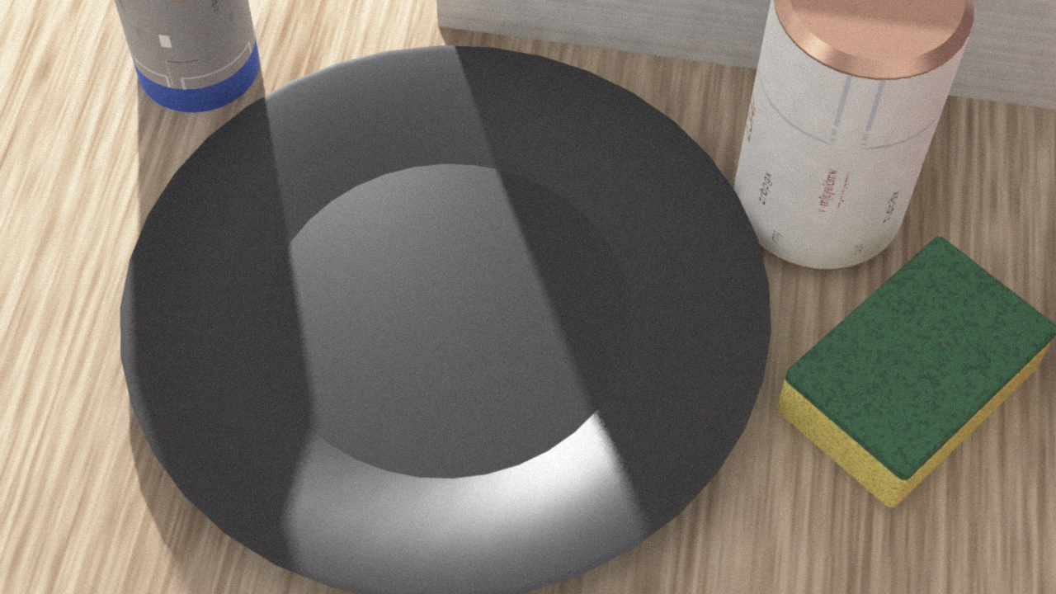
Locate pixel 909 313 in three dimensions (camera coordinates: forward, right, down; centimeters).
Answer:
(58.1, 13.6, 0.6)

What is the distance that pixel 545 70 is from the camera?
0.655 meters

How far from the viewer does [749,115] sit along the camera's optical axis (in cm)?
59.5

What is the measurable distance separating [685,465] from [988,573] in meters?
0.110

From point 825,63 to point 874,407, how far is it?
0.396 ft

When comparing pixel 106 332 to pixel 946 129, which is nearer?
pixel 106 332

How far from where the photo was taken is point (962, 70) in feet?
2.152

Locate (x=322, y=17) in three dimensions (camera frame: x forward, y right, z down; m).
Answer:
(0.688, -0.087, -0.118)

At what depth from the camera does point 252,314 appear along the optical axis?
1.986 feet

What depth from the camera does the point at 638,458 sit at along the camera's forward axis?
1.868 ft

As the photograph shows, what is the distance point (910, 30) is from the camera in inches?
20.78

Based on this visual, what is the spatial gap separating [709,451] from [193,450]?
0.179 meters

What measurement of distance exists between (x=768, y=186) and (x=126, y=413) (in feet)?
0.809

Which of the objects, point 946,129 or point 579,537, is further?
point 946,129

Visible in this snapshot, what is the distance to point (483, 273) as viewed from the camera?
61.8 centimetres

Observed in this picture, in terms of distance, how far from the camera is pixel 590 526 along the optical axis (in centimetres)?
55.3

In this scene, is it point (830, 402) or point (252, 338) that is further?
point (252, 338)

